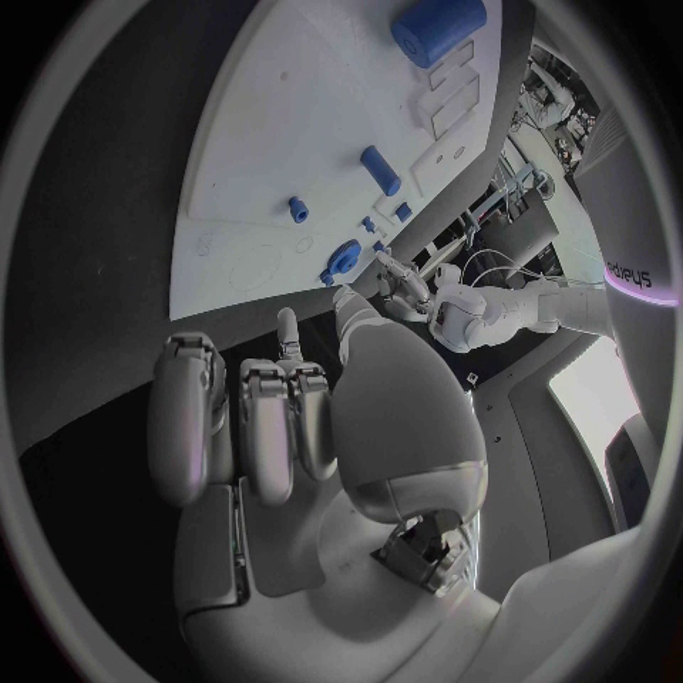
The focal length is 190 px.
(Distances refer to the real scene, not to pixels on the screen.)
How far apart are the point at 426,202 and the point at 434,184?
2.32 inches

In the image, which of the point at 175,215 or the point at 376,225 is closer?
the point at 175,215

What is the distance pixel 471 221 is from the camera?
1104 mm

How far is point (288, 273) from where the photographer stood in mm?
246

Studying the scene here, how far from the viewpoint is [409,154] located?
171 mm

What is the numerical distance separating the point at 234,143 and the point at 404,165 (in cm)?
20.2

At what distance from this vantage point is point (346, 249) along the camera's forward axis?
10.77 inches

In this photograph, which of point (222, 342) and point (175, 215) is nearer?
point (175, 215)

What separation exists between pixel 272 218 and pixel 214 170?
6.2cm

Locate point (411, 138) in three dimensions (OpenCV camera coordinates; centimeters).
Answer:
(8.1, -17.3, 15.1)

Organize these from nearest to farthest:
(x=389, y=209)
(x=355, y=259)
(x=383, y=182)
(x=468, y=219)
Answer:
1. (x=383, y=182)
2. (x=389, y=209)
3. (x=355, y=259)
4. (x=468, y=219)

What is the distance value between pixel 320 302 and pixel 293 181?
331 mm

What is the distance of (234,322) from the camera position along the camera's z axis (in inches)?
10.15

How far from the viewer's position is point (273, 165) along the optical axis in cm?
9.8

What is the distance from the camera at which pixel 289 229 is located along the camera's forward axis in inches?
6.94

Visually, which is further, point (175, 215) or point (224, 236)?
point (224, 236)

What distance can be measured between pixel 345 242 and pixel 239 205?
0.625ft

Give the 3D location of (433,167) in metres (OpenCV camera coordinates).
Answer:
(0.137, -0.197, 0.207)

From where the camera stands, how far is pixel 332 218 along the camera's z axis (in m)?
0.198

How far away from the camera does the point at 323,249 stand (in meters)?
0.254

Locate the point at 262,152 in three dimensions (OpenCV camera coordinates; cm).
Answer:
(-4.3, -8.8, 8.6)

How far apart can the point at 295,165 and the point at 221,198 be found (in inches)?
2.05

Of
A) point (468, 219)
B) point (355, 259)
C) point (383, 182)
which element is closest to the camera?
point (383, 182)
